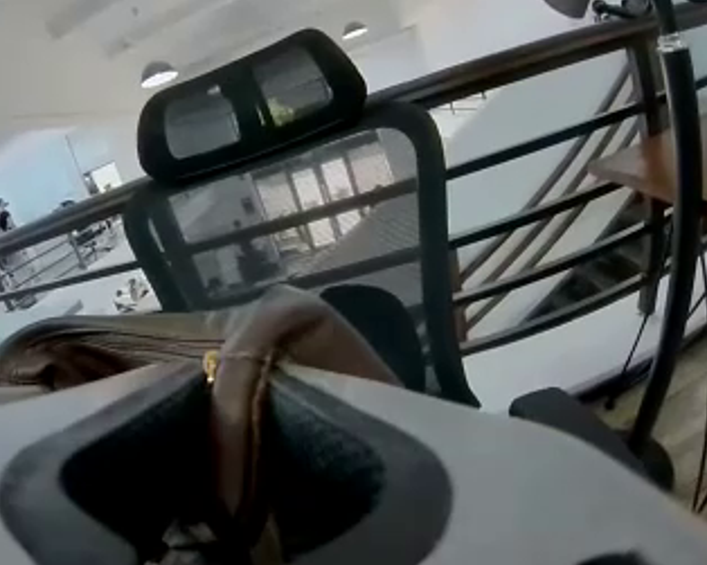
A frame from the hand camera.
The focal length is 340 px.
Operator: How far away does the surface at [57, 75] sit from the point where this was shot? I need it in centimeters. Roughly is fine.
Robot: 311 cm
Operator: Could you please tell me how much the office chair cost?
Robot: I'm sorry, but the photo can't tell me what the chair cost.
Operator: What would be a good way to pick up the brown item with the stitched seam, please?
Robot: Grip the folded material gently and lift slowly.
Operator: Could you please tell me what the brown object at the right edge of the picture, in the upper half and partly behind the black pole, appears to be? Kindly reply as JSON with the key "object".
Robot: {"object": "wooden tabletop"}
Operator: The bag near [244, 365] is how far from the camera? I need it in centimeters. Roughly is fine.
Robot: 10 cm
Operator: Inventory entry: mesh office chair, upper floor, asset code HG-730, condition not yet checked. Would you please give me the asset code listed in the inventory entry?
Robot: HG-730
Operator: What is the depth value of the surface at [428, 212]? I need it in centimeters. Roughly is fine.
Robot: 50 cm
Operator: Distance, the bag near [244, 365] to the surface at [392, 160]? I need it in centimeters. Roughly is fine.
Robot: 44 cm
